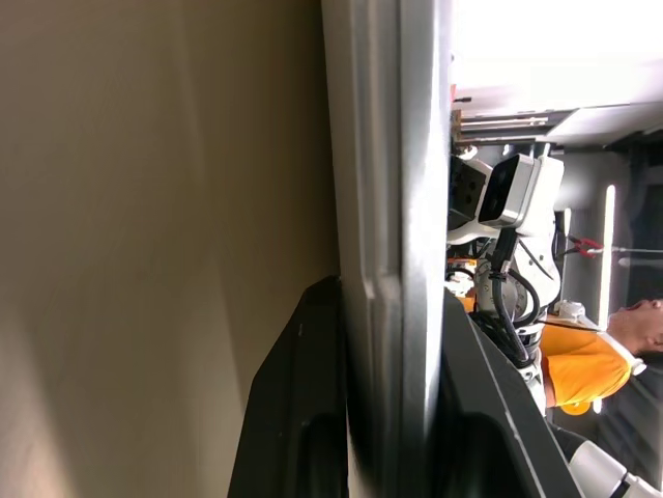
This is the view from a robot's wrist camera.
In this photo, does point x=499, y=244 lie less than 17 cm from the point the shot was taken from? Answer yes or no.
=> No
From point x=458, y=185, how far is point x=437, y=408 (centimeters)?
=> 24.4 cm
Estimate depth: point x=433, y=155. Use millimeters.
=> 57 mm
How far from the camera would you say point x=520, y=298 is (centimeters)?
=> 33.9 cm
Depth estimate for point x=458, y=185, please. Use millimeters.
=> 287 mm
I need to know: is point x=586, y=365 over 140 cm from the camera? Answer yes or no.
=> No
